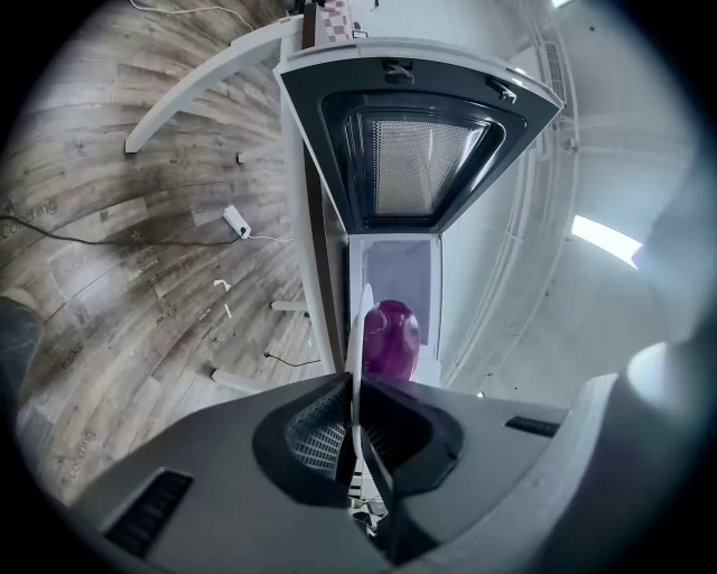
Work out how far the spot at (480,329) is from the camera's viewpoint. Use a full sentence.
From where the picture was taken, the spot at (480,329) is about 2.64 meters away.
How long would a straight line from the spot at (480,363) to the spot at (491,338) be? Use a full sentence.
The estimated distance from the spot at (491,338) to the spot at (480,363) is 0.83 meters.
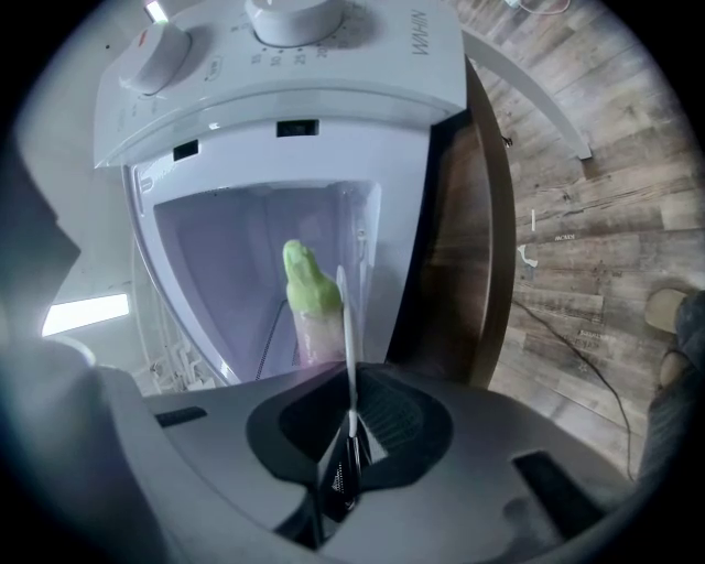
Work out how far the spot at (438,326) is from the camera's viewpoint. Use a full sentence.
From where the picture was taken, the spot at (438,326) is about 0.12 meters away.
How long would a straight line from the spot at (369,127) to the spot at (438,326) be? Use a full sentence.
The estimated distance from the spot at (438,326) to the spot at (369,127) is 0.14 meters.
